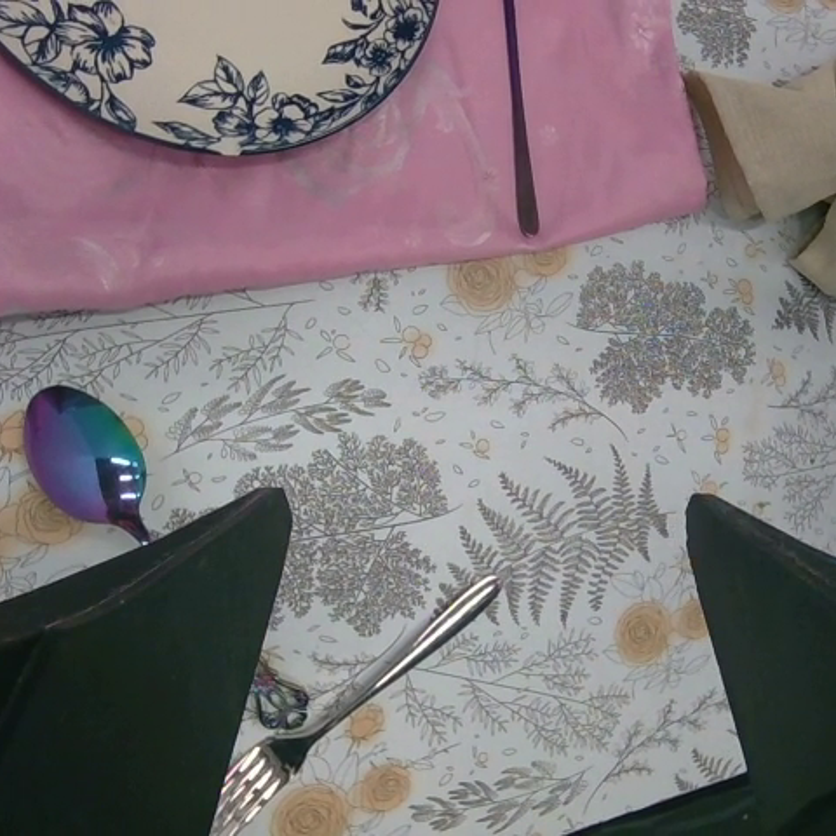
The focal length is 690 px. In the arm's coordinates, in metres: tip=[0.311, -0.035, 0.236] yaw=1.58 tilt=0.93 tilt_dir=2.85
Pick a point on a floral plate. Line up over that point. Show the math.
Floral plate: at (220, 77)
Spot straight below the gripper: (332, 457)
Offset right in the picture: about -0.056 m
Offset up in the picture: about 0.177 m
Picture right, in the arm's axes = (cos(yaw), sin(yaw)) = (cos(1.58), sin(1.58)) = (-0.009, 1.000)
Picture up, in the arm's axes = (-sin(yaw), cos(yaw)) = (-1.000, -0.009)
Move = offset right * picture right + offset up * picture up = -0.056 * (-0.009, 1.000) + 0.177 * (-1.000, -0.009) = (-0.176, -0.058) m
New position = tip + move = (0.311, -0.035) + (-0.176, -0.058) = (0.135, -0.093) m
Distance to move = sqrt((-0.176)^2 + (-0.058)^2) = 0.185 m
Lined up already (within 0.02 m)? 0.185 >= 0.02, so no
